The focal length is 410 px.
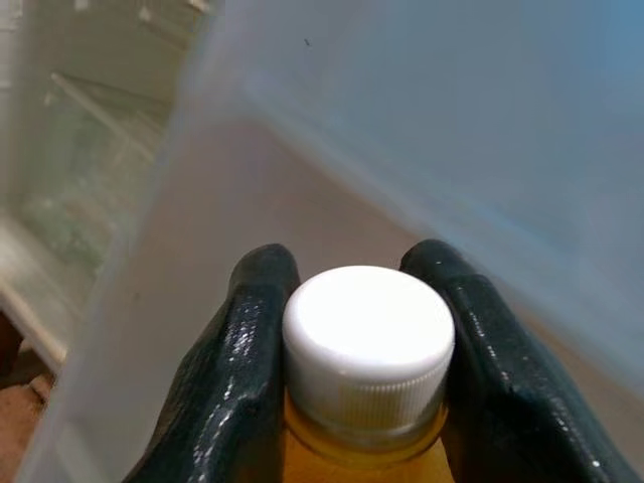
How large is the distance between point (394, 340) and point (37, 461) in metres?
0.286

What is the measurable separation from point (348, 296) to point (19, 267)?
2.019 ft

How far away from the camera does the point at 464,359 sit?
63 millimetres

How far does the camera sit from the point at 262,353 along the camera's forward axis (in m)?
0.061

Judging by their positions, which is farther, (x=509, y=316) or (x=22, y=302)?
(x=22, y=302)

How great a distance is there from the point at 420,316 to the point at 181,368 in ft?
0.123

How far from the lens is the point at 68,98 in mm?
563

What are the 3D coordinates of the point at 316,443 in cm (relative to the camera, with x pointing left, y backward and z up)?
(0.1, -6.6, -3.4)

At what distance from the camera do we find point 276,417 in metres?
0.062

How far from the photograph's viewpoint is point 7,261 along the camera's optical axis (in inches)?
20.95

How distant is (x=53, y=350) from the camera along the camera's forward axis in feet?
1.539

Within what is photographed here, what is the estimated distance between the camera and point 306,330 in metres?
0.063

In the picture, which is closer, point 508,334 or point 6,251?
point 508,334

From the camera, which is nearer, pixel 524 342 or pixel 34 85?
pixel 524 342

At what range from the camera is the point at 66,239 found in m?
0.589

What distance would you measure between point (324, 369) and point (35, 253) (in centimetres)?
64.2

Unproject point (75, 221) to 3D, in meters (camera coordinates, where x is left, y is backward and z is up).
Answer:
(0.352, -0.580, 0.022)

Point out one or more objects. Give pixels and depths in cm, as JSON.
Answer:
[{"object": "cap", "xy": [368, 337], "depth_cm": 6.1}]
